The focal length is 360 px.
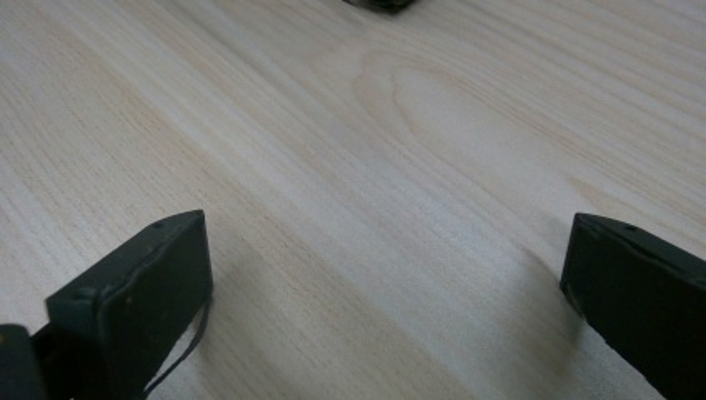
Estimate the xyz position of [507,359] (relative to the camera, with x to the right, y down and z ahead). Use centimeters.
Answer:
(3.9, 4.0, 9.0)

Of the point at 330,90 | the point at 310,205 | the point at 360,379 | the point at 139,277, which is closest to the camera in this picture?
the point at 139,277

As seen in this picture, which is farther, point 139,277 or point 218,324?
point 218,324

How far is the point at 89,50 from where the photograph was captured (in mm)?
139

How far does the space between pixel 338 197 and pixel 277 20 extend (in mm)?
85

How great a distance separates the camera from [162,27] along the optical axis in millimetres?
145

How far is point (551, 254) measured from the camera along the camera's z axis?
0.336 feet

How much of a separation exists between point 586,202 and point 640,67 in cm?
6.7

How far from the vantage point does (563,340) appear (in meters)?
0.092

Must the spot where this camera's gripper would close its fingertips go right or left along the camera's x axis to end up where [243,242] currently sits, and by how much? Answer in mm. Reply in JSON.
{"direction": "left", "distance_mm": 40}

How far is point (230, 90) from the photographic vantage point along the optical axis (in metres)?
0.130

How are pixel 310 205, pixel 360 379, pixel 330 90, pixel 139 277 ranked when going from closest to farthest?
1. pixel 139 277
2. pixel 360 379
3. pixel 310 205
4. pixel 330 90

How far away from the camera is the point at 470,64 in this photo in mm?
135

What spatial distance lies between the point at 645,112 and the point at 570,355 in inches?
3.58

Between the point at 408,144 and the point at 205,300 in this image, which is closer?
the point at 205,300

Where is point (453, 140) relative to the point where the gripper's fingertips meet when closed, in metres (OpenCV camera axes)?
(0.025, -0.026, 0.007)

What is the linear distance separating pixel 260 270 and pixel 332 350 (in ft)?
0.095

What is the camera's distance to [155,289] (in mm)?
65

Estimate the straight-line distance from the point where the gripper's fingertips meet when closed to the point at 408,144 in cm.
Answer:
2.7

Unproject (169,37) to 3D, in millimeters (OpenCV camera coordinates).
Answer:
(-72, -64, 142)

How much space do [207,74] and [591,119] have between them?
0.138m

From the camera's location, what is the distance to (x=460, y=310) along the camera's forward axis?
3.76 inches

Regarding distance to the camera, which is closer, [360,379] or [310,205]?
[360,379]

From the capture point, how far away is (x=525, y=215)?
10.8cm

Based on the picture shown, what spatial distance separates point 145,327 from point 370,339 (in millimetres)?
52

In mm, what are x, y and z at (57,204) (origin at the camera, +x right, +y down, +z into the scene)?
(-90, 1, 110)

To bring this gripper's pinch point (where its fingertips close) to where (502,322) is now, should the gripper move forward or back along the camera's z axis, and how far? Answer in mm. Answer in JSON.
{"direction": "back", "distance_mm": 18}
